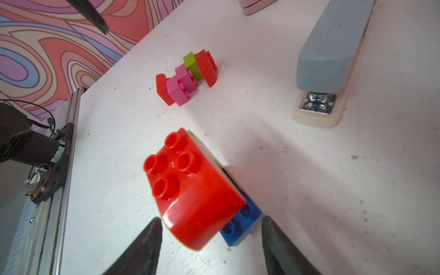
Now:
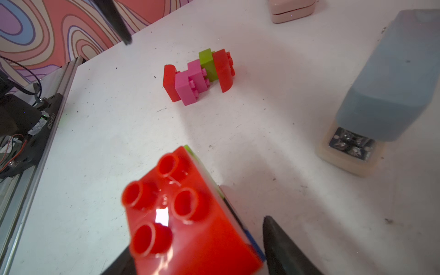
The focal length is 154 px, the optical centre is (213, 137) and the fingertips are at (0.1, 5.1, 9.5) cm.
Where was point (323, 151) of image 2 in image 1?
[297, 115]
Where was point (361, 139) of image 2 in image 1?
[325, 97]
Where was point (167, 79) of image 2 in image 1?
[160, 87]
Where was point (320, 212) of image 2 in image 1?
[300, 164]
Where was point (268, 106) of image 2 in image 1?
[249, 90]
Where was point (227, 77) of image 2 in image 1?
[211, 73]
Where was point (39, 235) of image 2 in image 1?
[78, 240]
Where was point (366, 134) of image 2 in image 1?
[319, 90]
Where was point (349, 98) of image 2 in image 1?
[299, 65]
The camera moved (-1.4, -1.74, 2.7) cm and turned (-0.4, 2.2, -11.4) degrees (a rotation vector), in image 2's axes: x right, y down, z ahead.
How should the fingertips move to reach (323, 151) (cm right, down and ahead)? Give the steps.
Same point in image 1: (297, 115)
Lens distortion: small
With the camera's turn undone = (297, 115) rotated by (0.4, -2.2, 11.4) degrees = (292, 130)
Disparity in x = 292 - 323 = -31 px
Pixels from centre = 292 - 213 = 79 px
Depth = (focal length * move right - pixels from centre * move ahead) / disparity = (154 * (-1.4) - 79 * 2.7) / (-31) = (-215.6 - 213.3) / (-31) = -428.9 / (-31) = 13.8 cm
Right of the camera = (x - centre x) * depth / focal length = (323 - 213) * 13.8 / 154 = 9.9 cm
Down from the camera = (y - centre y) * depth / focal length = (151 - 137) * 13.8 / 154 = 1.3 cm
Offset = (right, down, depth) - fingertips = (9.9, 1.3, 13.8) - (0.1, 5.1, 9.5) = (9.8, -3.8, 4.3) cm
Between the fingers? no
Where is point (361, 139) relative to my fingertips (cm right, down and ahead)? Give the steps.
Same point in image 1: (325, 97)
Lens distortion: small
With the camera's turn undone = (325, 97) rotated by (0.4, -2.2, 11.4) degrees = (322, 119)
Disparity in x = 322 - 361 = -39 px
Pixels from centre = 322 - 213 = 109 px
Depth = (focal length * move right - pixels from centre * move ahead) / disparity = (154 * (-1.4) - 109 * 2.7) / (-39) = (-215.6 - 294.3) / (-39) = -509.9 / (-39) = 13.1 cm
Right of the camera = (x - centre x) * depth / focal length = (361 - 213) * 13.1 / 154 = 12.6 cm
Down from the camera = (y - centre y) * depth / focal length = (139 - 137) * 13.1 / 154 = 0.2 cm
Offset = (right, down, depth) - fingertips = (12.6, 0.2, 13.1) - (0.1, 5.1, 9.5) = (12.5, -4.9, 3.6) cm
Between the fingers? no
